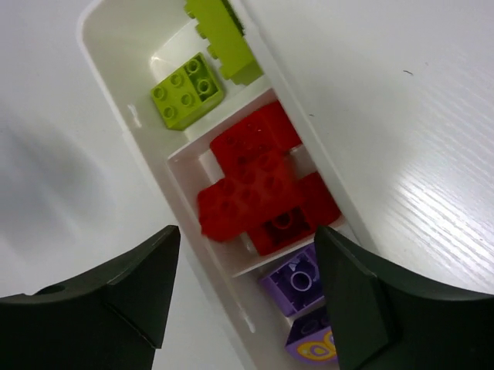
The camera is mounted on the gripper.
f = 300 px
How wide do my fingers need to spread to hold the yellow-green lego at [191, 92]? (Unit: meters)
0.046 meters

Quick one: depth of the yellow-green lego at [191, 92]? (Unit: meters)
0.208 meters

